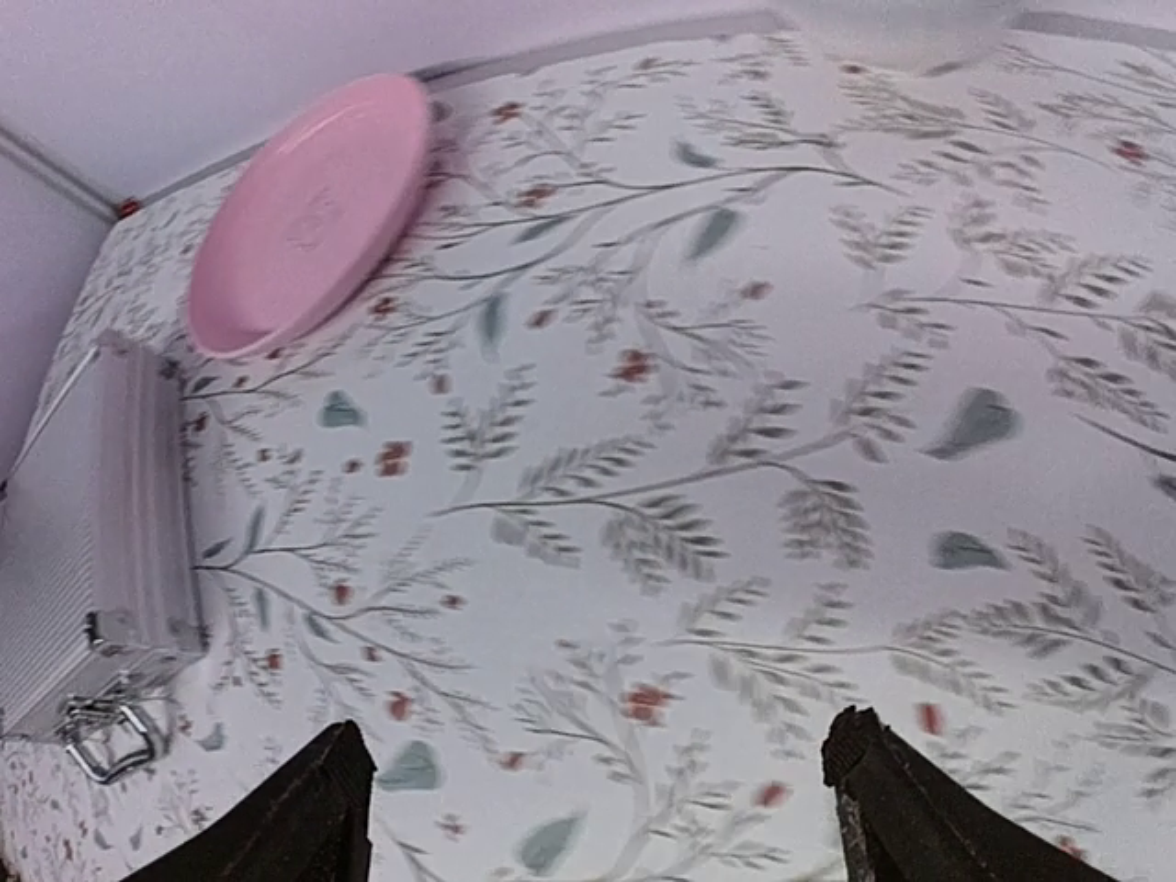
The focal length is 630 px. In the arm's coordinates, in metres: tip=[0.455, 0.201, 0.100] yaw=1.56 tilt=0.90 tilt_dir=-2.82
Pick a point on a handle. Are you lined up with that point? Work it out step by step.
Handle: pixel (87, 712)
Where the gripper would land if lowered straight down: (717, 720)
Gap right in the picture ≈ -0.333 m
Gap up in the picture ≈ -0.028 m
Picture right, in the arm's axes = (cos(yaw), sin(yaw)) = (cos(1.56), sin(1.56)) = (0.011, 1.000)
Picture up, in the arm's axes = (-sin(yaw), cos(yaw)) = (-1.000, 0.011)
Move = gap right × picture right + gap up × picture up = -0.333 × (0.011, 1.000) + (-0.028) × (-1.000, 0.011) = (0.024, -0.333) m
Target = tip + move = (0.455, 0.201) + (0.024, -0.333) = (0.479, -0.132) m
Distance to move = √(0.024² + (-0.333)²) = 0.334 m
Lined up (within 0.02 m)? 0.334 ≥ 0.02, so no
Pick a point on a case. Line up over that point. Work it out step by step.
Case: pixel (100, 607)
Where the gripper would land if lowered straight down: (717, 720)
Gap right in the picture ≈ -0.258 m
Gap up in the picture ≈ 0.030 m
Picture right, in the arm's axes = (cos(yaw), sin(yaw)) = (cos(1.56), sin(1.56)) = (0.011, 1.000)
Picture up, in the arm's axes = (-sin(yaw), cos(yaw)) = (-1.000, 0.011)
Move = gap right × picture right + gap up × picture up = -0.258 × (0.011, 1.000) + 0.030 × (-1.000, 0.011) = (-0.033, -0.258) m
Target = tip + move = (0.455, 0.201) + (-0.033, -0.258) = (0.422, -0.057) m
Distance to move = √((-0.033)² + (-0.258)²) = 0.260 m
Lined up before moving (within 0.02 m)? 0.260 ≥ 0.02, so no
